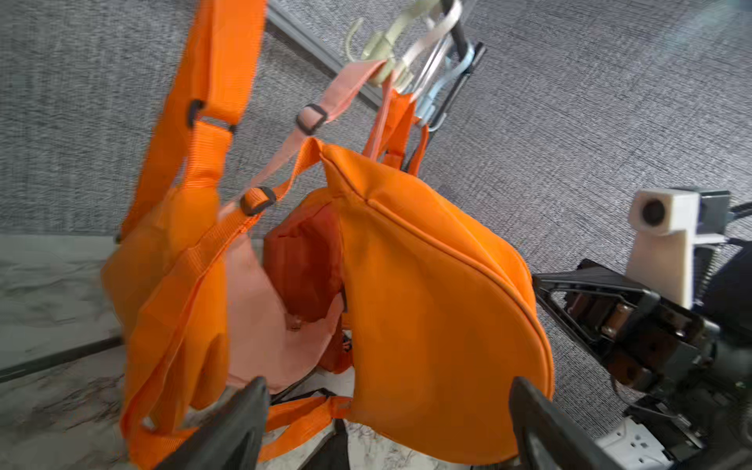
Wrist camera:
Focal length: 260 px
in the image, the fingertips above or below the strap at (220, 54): below
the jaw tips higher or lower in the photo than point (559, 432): higher
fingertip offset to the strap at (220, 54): left 3.7 inches, up 4.3 inches, forward 4.6 inches
